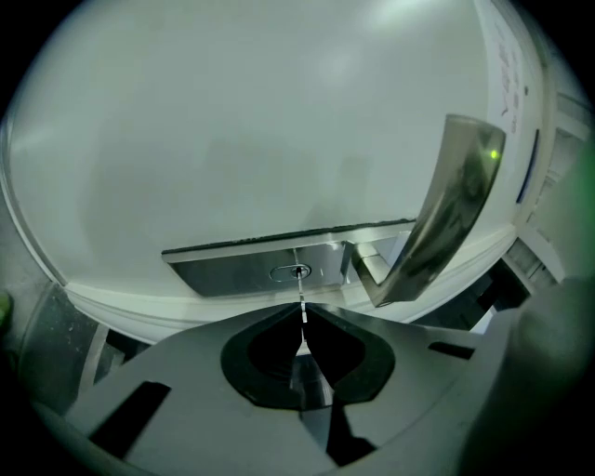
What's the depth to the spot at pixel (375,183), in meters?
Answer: ~0.096 m
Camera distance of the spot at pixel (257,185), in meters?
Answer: ~0.087 m
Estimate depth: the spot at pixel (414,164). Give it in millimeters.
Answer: ~86 mm
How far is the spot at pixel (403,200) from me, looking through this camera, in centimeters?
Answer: ~10.6 cm
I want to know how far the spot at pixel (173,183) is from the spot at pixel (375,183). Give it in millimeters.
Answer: ~146 mm
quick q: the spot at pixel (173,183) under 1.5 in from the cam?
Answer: no
